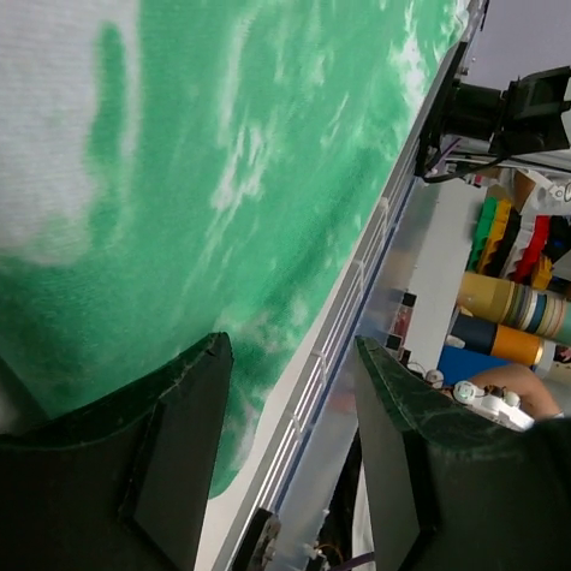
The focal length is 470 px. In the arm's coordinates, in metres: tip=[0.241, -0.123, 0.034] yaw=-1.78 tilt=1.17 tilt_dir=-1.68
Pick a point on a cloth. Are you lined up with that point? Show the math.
Cloth: pixel (160, 171)
Going straight down, the gripper lands at: (226, 324)
Gap right in the image ≈ -0.014 m
Gap up in the image ≈ 0.066 m
Image right, in the arm's axes = (cos(yaw), sin(yaw)) = (cos(-1.78), sin(-1.78)) = (-0.208, -0.978)
Image up, in the arm's axes = (-sin(yaw), cos(yaw)) = (0.978, -0.208)
Move = gap right × image right + gap up × image up = -0.014 × (-0.208, -0.978) + 0.066 × (0.978, -0.208) = (0.067, 0.000) m
Goal = tip + move = (0.241, -0.123) + (0.067, 0.000) = (0.308, -0.123) m
Length of the move = √(0.067² + 0.000²) = 0.067 m
Lined up (within 0.02 m)? 0.067 ≥ 0.02, so no
